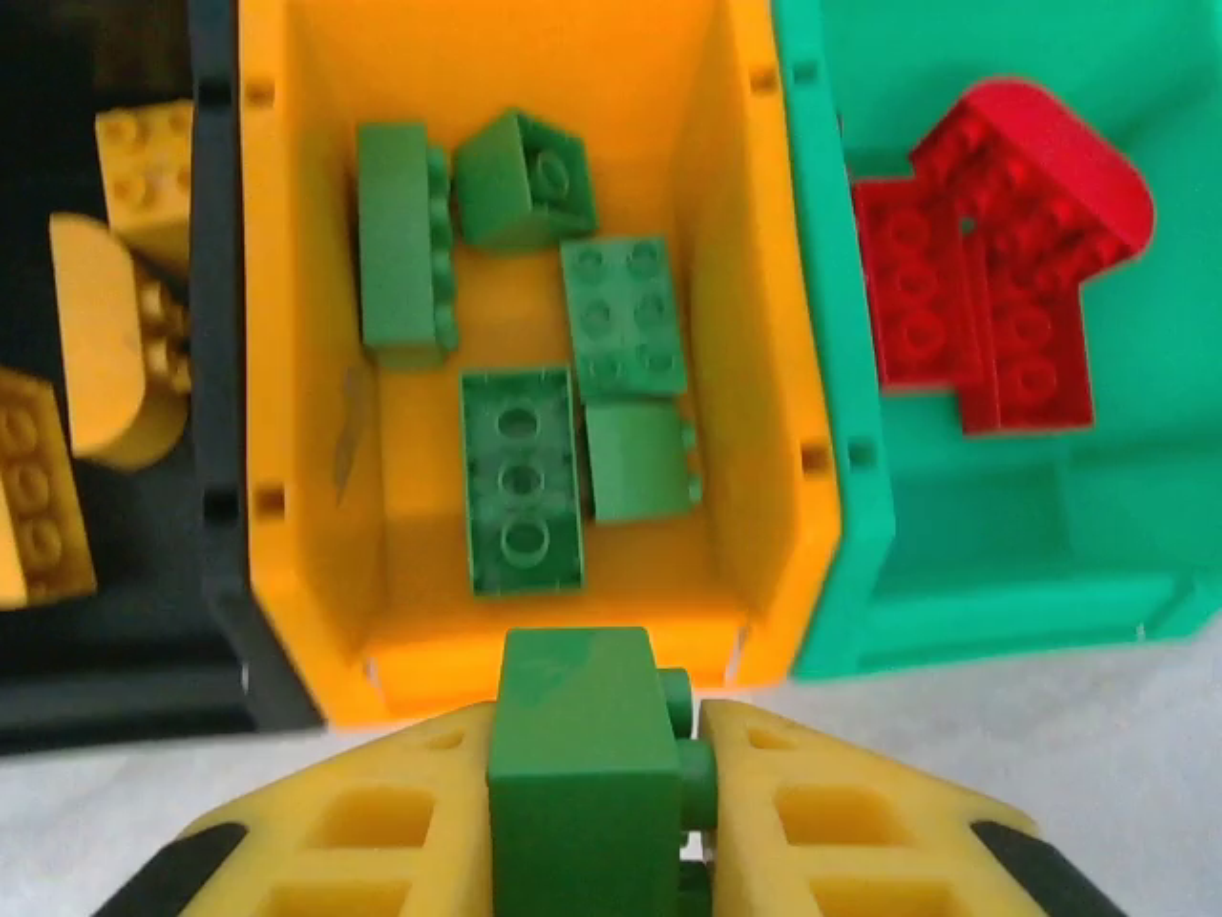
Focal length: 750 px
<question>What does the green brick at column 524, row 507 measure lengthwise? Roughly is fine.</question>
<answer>approximately 6cm</answer>
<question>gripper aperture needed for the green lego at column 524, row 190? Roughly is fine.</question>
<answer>approximately 4cm</answer>
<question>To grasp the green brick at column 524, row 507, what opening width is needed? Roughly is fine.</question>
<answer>approximately 3cm</answer>
